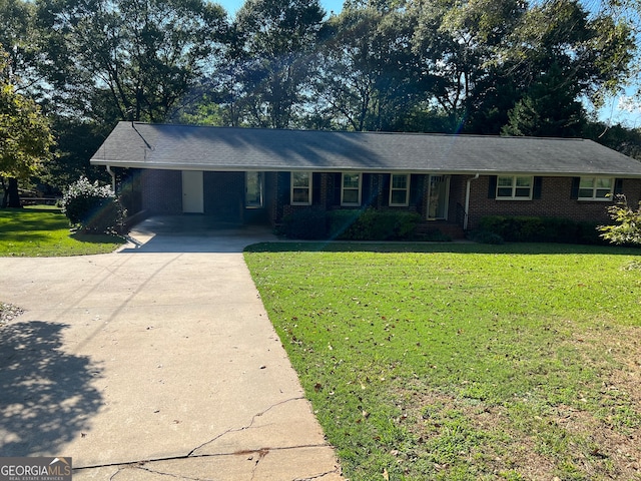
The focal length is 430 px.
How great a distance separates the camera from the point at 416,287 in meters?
8.05

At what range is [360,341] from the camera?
523 cm

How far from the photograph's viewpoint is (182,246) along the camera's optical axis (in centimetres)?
1216

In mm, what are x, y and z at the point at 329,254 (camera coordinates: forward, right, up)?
(11469, 227, -361)

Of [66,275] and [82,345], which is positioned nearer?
[82,345]

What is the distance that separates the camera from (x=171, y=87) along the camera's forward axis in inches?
1165

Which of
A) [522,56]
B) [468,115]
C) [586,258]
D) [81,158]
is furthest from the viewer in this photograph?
[468,115]

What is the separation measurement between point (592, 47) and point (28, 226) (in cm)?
1814

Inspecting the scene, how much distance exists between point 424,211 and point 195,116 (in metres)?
29.0

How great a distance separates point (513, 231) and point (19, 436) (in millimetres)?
15211

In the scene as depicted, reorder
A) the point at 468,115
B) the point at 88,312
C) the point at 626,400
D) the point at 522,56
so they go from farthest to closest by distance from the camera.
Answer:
1. the point at 468,115
2. the point at 522,56
3. the point at 88,312
4. the point at 626,400

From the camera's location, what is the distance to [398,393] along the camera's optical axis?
399 cm

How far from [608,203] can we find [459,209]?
231 inches

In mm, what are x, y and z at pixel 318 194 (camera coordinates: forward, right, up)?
(15938, -56, 1689)

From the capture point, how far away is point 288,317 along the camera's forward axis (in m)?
6.09

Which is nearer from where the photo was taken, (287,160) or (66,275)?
(66,275)

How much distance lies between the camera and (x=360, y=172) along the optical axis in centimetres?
1533

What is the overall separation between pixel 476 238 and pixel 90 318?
41.2ft

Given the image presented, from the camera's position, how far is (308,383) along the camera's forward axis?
4152 mm

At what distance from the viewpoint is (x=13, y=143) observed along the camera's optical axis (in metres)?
5.70

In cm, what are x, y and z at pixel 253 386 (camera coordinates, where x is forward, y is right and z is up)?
(411, -64, -139)

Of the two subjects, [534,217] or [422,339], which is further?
[534,217]

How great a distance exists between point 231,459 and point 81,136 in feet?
92.2
